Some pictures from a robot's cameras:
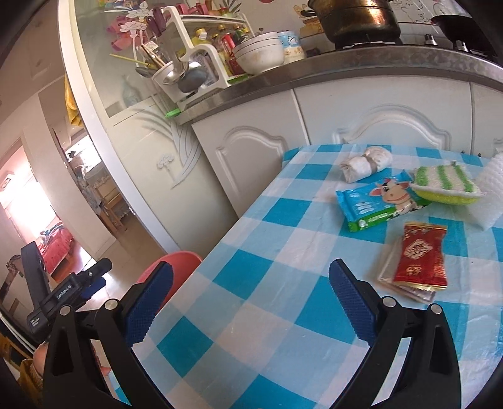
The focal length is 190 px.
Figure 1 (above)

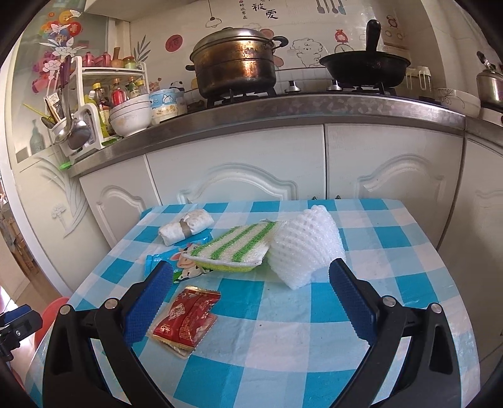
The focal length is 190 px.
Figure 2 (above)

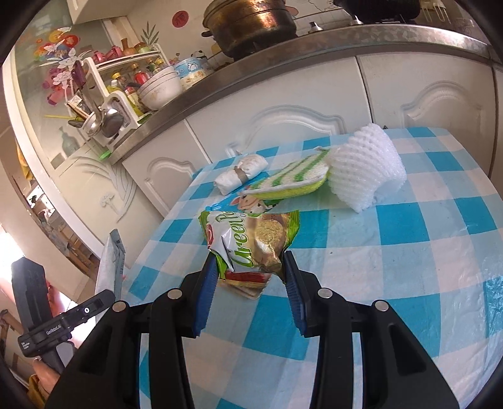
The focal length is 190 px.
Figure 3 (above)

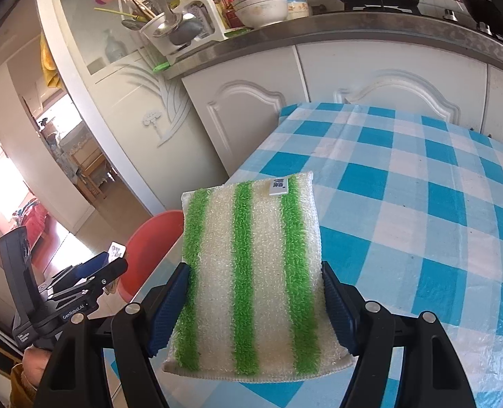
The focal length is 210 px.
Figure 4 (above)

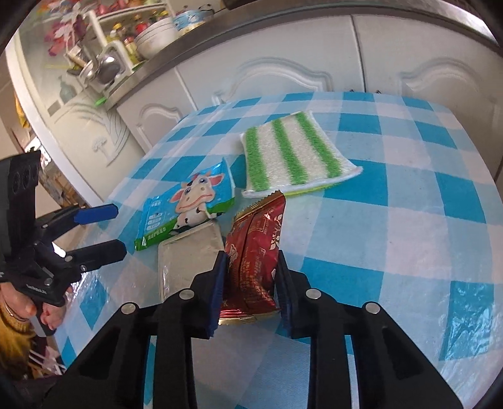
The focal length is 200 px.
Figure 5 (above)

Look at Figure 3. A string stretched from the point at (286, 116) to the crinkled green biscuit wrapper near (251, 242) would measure three hundred thirty-nine millimetres.
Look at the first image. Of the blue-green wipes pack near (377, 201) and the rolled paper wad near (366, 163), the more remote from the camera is the rolled paper wad.
